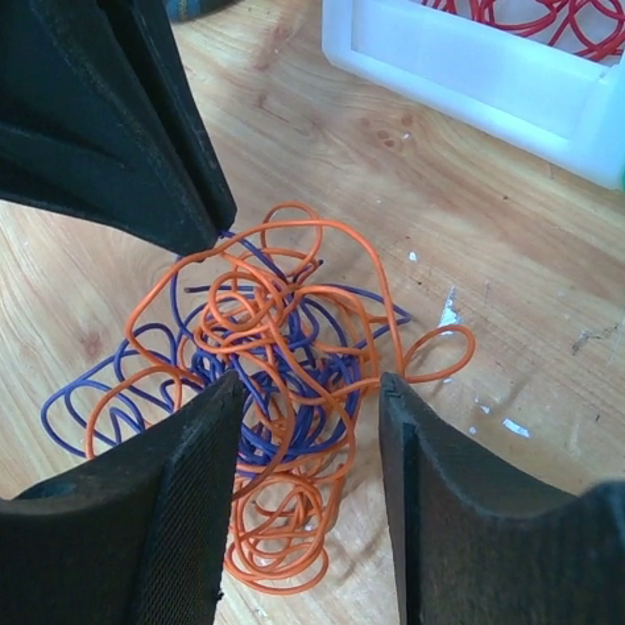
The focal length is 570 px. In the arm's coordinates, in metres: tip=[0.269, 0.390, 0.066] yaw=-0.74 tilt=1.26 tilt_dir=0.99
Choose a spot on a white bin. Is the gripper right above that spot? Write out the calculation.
White bin: at (563, 104)
Spot straight below the gripper: (387, 418)
Error right in the image ≈ 0.071 m
Error up in the image ≈ 0.073 m
Image right, in the arm's axes = (cos(yaw), sin(yaw)) = (cos(-0.74), sin(-0.74)) = (0.738, -0.674)
Image up, in the arm's axes = (-sin(yaw), cos(yaw)) = (0.674, 0.738)
Move = error right × image right + error up × image up = 0.071 × (0.738, -0.674) + 0.073 × (0.674, 0.738) = (0.102, 0.006) m
New position = tip + move = (0.269, 0.390) + (0.102, 0.006) = (0.371, 0.396) m
Distance to move = √(0.102² + 0.006²) = 0.102 m
Lined up (within 0.02 m)? 0.102 ≥ 0.02, so no
